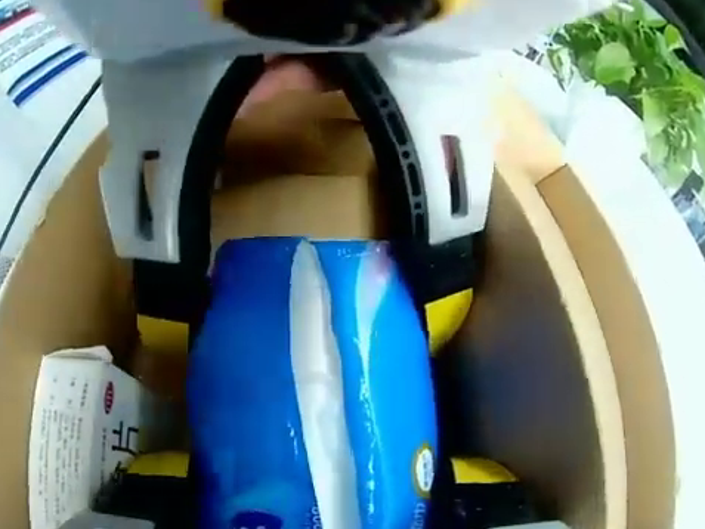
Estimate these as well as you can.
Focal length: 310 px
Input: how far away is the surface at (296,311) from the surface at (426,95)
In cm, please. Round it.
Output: 7 cm.
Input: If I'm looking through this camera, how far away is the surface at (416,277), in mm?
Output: 102 mm.
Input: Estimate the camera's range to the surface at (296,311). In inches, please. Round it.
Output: 3 in.
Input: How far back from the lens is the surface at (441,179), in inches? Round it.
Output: 3 in.
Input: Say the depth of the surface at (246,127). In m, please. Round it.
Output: 0.18 m.
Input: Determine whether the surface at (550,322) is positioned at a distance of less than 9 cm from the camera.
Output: Yes.
